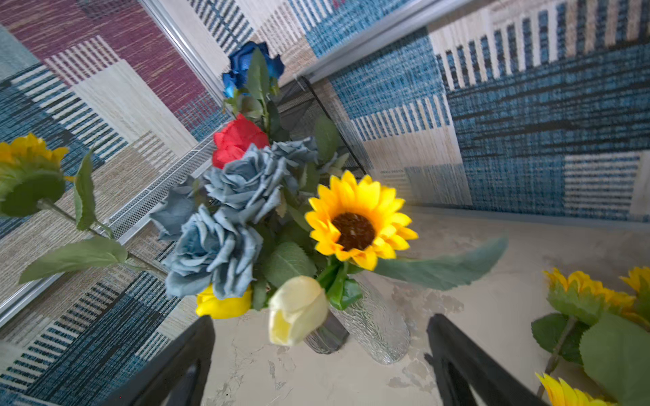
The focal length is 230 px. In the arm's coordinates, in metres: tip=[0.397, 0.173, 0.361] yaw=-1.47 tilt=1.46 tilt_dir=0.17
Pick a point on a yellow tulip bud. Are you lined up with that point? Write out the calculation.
Yellow tulip bud: pixel (221, 303)
Spot straight below the gripper: below the picture
Gap right in the picture ≈ -0.115 m
Gap up in the picture ≈ 0.064 m
Picture right, in the arm's axes = (cos(yaw), sin(yaw)) = (cos(-1.47), sin(-1.47)) = (0.101, -0.995)
Picture up, in the arm's axes = (-sin(yaw), cos(yaw)) = (0.995, 0.101)
Move = gap right * picture right + gap up * picture up = -0.115 * (0.101, -0.995) + 0.064 * (0.995, 0.101) = (0.052, 0.121) m
Target = tip + move = (0.397, 0.173) + (0.052, 0.121) = (0.449, 0.294) m
Distance to move = sqrt(0.052^2 + 0.121^2) = 0.132 m
Lined up (within 0.02 m)? 0.132 >= 0.02, so no
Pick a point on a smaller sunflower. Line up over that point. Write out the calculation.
Smaller sunflower: pixel (357, 228)
Spot straight below the gripper: below the picture
Gap right in the picture ≈ 0.014 m
Gap up in the picture ≈ 0.079 m
Picture right, in the arm's axes = (cos(yaw), sin(yaw)) = (cos(-1.47), sin(-1.47)) = (0.101, -0.995)
Picture up, in the arm's axes = (-sin(yaw), cos(yaw)) = (0.995, 0.101)
Move = gap right * picture right + gap up * picture up = 0.014 * (0.101, -0.995) + 0.079 * (0.995, 0.101) = (0.080, -0.006) m
Target = tip + move = (0.397, 0.173) + (0.080, -0.006) = (0.477, 0.167) m
Distance to move = sqrt(0.080^2 + (-0.006)^2) = 0.080 m
Already lined up (within 0.02 m)? 0.080 >= 0.02, so no
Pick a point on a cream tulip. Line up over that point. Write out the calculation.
Cream tulip: pixel (297, 309)
Spot straight below the gripper: below the picture
Gap right in the picture ≈ -0.029 m
Gap up in the picture ≈ 0.028 m
Picture right, in the arm's axes = (cos(yaw), sin(yaw)) = (cos(-1.47), sin(-1.47)) = (0.101, -0.995)
Picture up, in the arm's axes = (-sin(yaw), cos(yaw)) = (0.995, 0.101)
Move = gap right * picture right + gap up * picture up = -0.029 * (0.101, -0.995) + 0.028 * (0.995, 0.101) = (0.025, 0.032) m
Target = tip + move = (0.397, 0.173) + (0.025, 0.032) = (0.422, 0.205) m
Distance to move = sqrt(0.025^2 + 0.032^2) = 0.041 m
Already lined up (within 0.02 m)? 0.041 >= 0.02, so no
